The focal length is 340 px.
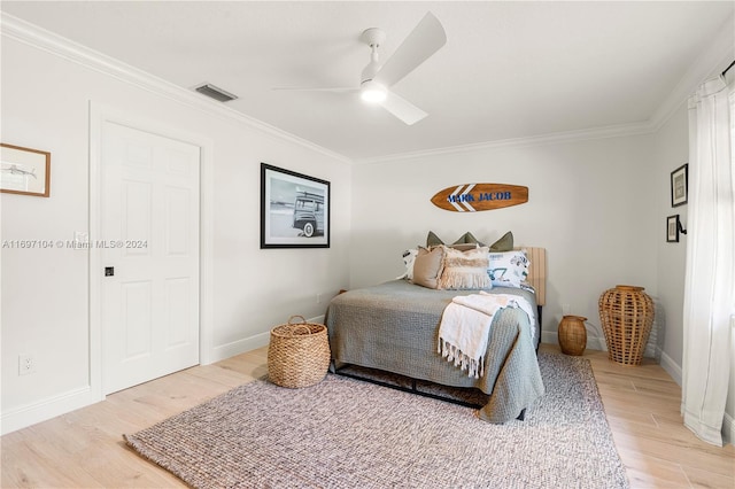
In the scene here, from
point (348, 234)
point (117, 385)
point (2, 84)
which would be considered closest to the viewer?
point (2, 84)

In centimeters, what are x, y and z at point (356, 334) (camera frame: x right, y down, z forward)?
(-9, 71, 269)

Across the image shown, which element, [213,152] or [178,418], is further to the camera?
[213,152]

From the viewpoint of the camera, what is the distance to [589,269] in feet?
12.2

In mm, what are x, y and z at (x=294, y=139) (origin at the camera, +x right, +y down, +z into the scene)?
(-845, -1218, 3984)

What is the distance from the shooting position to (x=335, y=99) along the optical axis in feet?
9.62

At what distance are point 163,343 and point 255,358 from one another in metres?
0.81

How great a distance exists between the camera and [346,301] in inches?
110

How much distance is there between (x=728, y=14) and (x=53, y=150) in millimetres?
3916

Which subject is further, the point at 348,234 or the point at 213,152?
the point at 348,234

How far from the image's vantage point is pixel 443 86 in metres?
2.67

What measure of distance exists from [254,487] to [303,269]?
2831 millimetres

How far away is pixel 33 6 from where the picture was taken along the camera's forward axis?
1.81 metres

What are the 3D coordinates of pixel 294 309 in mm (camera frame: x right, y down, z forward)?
(-870, 774, 4102)

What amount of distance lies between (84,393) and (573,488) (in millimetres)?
2878

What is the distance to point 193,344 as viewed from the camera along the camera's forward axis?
3.01 m

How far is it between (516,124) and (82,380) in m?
4.20

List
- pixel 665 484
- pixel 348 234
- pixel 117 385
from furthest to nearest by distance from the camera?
pixel 348 234 → pixel 117 385 → pixel 665 484

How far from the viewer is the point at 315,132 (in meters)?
3.83

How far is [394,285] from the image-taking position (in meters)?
3.39

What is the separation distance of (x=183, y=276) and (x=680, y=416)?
3.71 m

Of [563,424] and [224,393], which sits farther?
[224,393]

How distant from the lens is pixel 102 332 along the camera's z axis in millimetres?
2371
